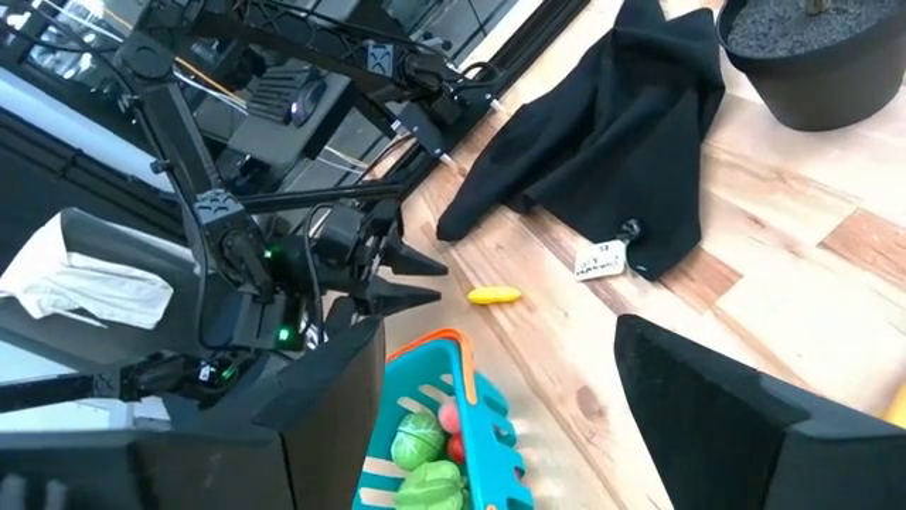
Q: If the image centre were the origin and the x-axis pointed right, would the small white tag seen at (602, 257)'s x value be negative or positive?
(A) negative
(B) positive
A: B
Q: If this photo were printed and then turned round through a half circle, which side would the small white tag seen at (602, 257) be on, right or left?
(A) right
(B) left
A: B
